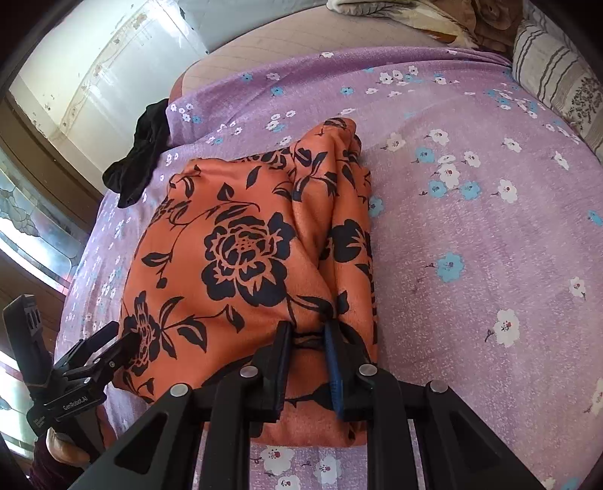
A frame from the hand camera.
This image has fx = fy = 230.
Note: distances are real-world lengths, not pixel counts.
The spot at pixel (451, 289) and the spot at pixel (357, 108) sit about twenty-nine centimetres from each other.
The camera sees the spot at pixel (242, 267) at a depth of thirteen centimetres.
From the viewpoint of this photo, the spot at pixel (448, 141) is eighteen centimetres away.
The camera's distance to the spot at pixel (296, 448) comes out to eleven centimetres.
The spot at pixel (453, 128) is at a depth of nineteen centimetres.
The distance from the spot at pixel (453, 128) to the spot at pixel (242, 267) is twenty-six centimetres.
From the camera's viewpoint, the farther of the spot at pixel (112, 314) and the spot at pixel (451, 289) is the spot at pixel (112, 314).
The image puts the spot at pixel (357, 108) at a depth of twenty-eight centimetres.
